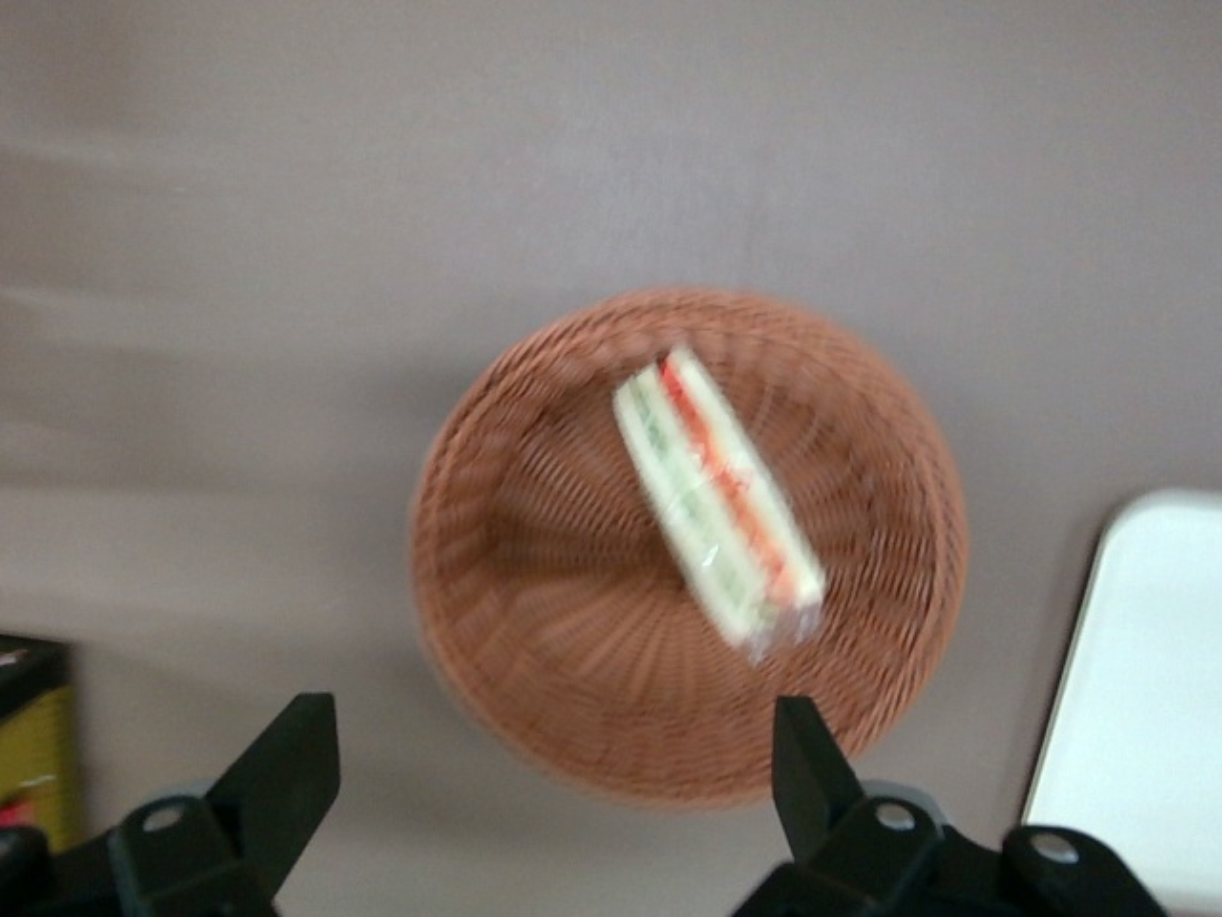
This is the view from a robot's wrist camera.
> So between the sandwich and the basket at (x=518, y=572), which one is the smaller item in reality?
The sandwich
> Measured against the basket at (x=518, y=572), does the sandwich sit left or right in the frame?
Right
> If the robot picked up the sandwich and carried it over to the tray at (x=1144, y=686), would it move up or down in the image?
Down
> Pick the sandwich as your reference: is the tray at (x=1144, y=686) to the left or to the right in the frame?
Right
